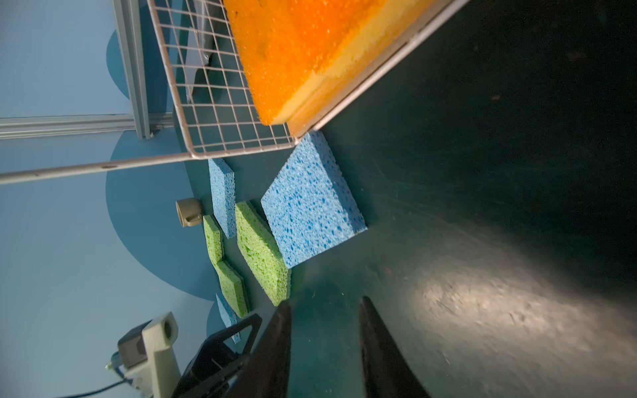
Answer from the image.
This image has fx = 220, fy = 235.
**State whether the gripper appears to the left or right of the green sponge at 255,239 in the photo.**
Right

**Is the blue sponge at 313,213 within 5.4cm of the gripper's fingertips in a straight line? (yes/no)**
No

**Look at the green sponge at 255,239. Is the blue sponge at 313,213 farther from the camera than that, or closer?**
Closer

